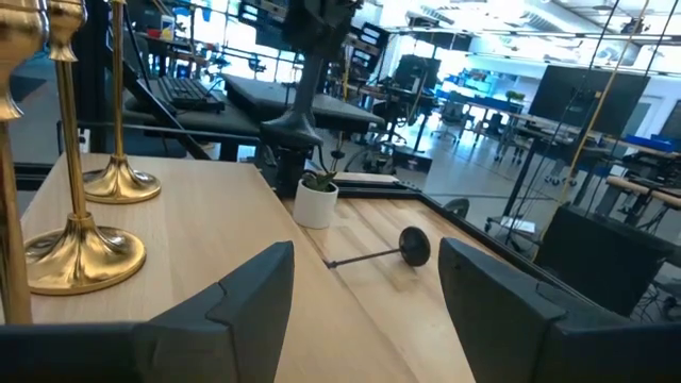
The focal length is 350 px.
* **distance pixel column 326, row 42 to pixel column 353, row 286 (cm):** 33.0
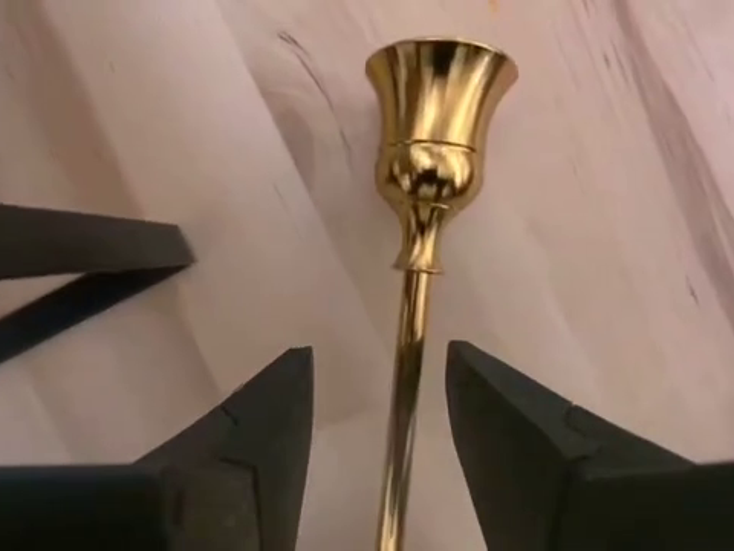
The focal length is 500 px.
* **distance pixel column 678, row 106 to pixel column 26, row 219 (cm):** 14.2
